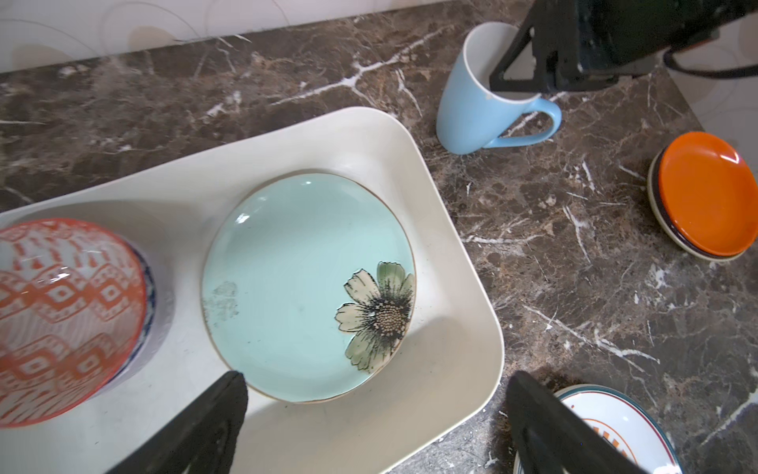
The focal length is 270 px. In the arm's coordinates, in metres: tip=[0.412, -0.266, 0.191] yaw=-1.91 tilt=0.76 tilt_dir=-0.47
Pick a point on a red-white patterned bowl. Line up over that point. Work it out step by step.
Red-white patterned bowl: pixel (61, 312)
Going straight down, the gripper lands at: (351, 346)
Gap right in the picture ≈ -0.201 m
Gap up in the picture ≈ 0.028 m
Picture right, in the arm's axes = (cos(yaw), sin(yaw)) = (cos(-1.91), sin(-1.91)) = (-0.333, -0.943)
Picture up, in the arm's axes = (-sin(yaw), cos(yaw)) = (0.943, -0.333)
Move = gap right × picture right + gap up × picture up = -0.201 × (-0.333, -0.943) + 0.028 × (0.943, -0.333) = (0.093, 0.180) m
Goal = tip + move = (0.412, -0.266) + (0.093, 0.180) = (0.505, -0.086) m
Length of the move = √(0.093² + 0.180²) = 0.203 m
Lined up before the move (within 0.02 m)? 0.203 ≥ 0.02, so no
